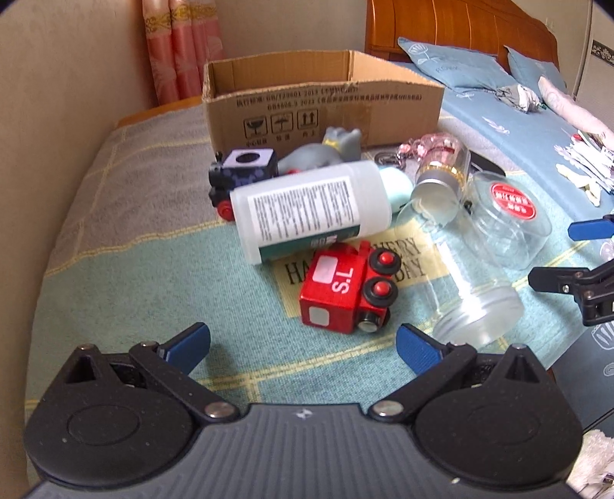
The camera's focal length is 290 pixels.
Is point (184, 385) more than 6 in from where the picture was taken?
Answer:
no
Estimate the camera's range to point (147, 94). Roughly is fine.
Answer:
59 cm
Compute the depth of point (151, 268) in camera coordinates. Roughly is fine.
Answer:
19 cm
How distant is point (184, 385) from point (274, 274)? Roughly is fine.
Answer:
12 cm
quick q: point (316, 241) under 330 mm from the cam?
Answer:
yes
